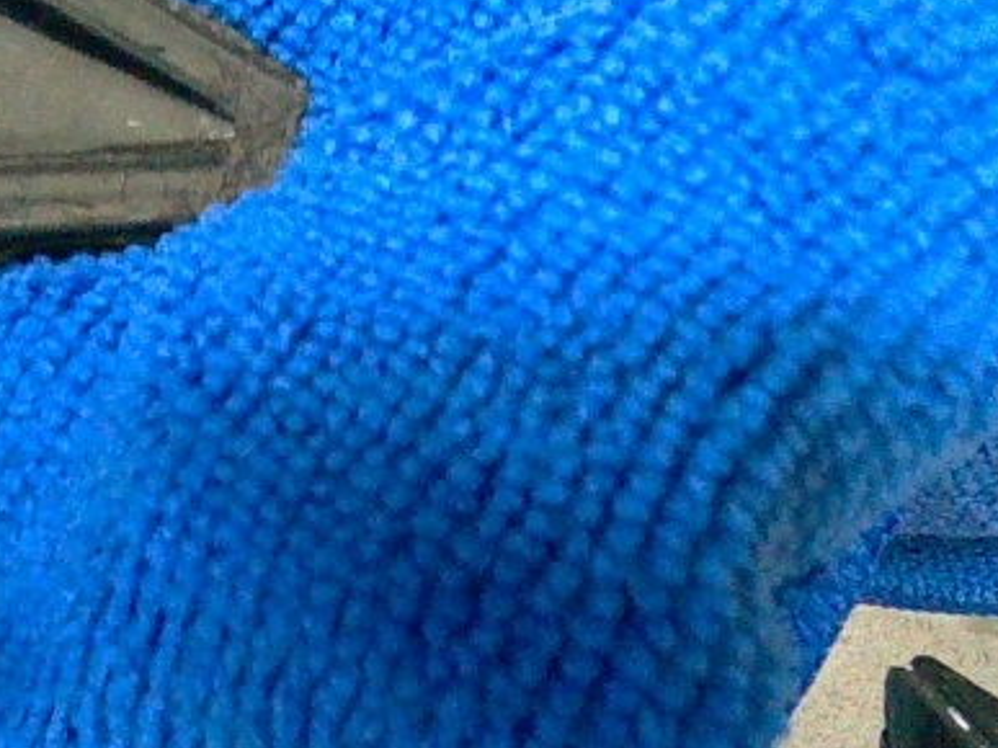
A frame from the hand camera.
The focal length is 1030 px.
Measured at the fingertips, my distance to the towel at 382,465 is 4.5 cm.
